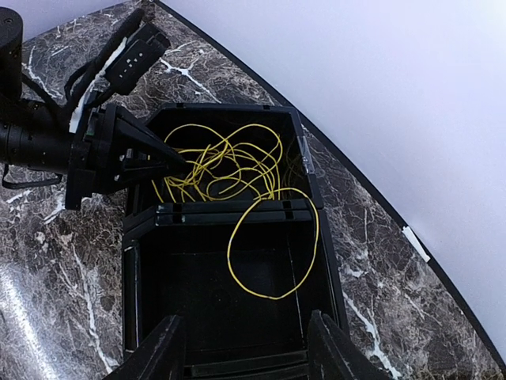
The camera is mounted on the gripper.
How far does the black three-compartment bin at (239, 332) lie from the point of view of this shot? 24 centimeters or so.
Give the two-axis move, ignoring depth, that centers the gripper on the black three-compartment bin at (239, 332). The move is 1 centimeter to the left and 14 centimeters down.
